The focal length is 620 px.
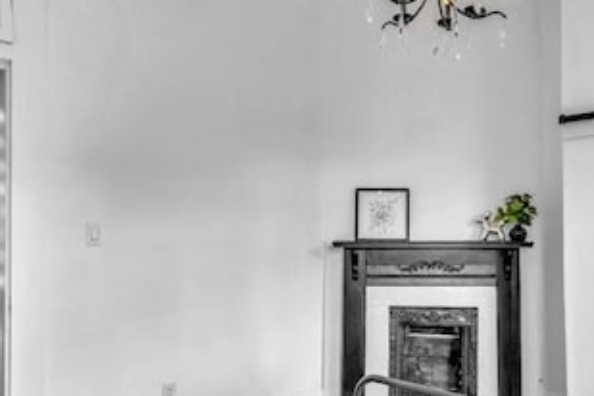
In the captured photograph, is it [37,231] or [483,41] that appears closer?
[37,231]

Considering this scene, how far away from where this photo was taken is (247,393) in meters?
3.80

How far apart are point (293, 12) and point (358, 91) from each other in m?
0.66

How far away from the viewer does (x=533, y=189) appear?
3857 mm

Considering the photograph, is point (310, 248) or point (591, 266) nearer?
point (591, 266)

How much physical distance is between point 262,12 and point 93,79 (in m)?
1.23

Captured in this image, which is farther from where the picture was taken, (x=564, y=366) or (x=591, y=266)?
(x=564, y=366)

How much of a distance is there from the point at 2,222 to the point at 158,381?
1.13m

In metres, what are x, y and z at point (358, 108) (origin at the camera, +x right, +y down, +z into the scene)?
(0.43, -0.60, 4.24)

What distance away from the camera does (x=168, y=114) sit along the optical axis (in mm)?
3564

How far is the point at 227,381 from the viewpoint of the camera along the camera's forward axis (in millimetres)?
3714

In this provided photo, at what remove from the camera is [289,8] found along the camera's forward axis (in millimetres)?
4172

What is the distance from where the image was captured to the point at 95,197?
10.7 ft

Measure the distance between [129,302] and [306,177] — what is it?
4.68 ft

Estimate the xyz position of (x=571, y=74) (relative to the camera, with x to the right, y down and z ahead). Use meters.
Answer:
(1.50, -0.68, 3.26)

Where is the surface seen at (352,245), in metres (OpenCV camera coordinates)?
(0.37, 0.31, 4.00)

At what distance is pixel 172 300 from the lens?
352 centimetres

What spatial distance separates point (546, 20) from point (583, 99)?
0.92 meters

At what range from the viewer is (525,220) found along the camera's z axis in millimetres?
3728

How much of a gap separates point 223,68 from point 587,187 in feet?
7.18

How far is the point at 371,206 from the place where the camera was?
413 centimetres
